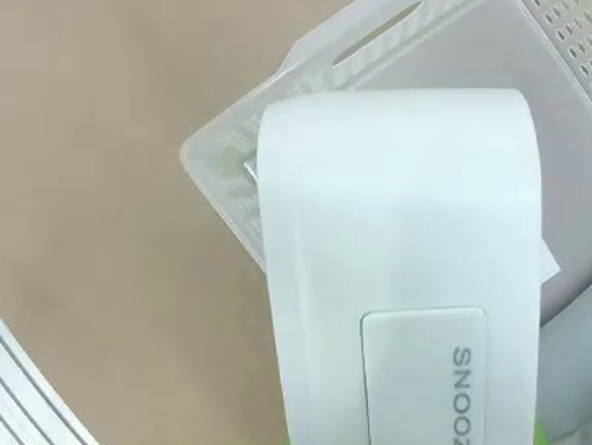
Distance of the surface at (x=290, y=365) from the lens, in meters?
0.11 meters.
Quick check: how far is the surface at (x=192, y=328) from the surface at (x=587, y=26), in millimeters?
276 millimeters.
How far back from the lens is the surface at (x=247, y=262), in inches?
13 inches.
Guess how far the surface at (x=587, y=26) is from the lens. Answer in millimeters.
269 millimeters.
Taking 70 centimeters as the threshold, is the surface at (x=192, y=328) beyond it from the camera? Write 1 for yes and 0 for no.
0
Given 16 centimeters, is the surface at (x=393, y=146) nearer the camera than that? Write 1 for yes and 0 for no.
1
